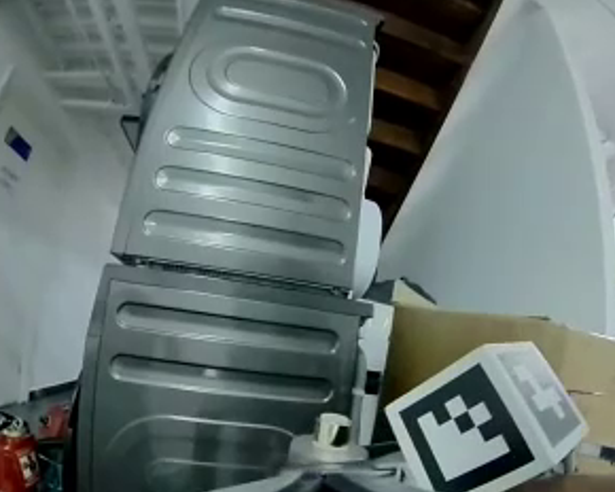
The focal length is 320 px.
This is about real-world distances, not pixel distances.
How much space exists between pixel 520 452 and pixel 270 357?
48.4 cm

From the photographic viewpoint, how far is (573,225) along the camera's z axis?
0.918 meters

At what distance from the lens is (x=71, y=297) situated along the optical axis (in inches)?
95.69

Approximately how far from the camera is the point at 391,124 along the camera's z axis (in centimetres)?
180.6

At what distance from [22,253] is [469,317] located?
2.608m

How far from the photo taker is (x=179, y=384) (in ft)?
1.629

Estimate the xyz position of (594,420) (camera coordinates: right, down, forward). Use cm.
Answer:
(48.2, 26.2, 36.7)

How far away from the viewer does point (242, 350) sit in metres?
0.537

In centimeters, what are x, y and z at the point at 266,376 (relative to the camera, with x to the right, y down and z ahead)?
(-7.5, 23.0, 53.4)

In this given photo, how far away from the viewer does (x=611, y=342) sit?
0.390 metres

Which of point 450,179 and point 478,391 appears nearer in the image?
point 478,391

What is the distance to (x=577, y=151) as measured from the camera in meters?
0.949

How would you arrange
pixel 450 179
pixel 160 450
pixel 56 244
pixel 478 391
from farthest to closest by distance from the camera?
1. pixel 56 244
2. pixel 450 179
3. pixel 160 450
4. pixel 478 391

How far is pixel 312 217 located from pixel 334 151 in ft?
0.526

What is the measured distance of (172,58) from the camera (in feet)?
2.214

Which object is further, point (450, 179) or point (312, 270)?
point (450, 179)

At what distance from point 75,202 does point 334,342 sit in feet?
9.177

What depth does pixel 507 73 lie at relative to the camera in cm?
139.7

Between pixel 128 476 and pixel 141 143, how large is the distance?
0.627 m

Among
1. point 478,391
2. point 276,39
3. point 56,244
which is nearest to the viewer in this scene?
point 478,391

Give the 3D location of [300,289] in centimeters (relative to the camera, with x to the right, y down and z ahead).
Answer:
(-1.4, 8.1, 60.2)

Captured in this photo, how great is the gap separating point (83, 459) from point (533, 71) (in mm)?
1985

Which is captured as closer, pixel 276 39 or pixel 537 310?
pixel 276 39
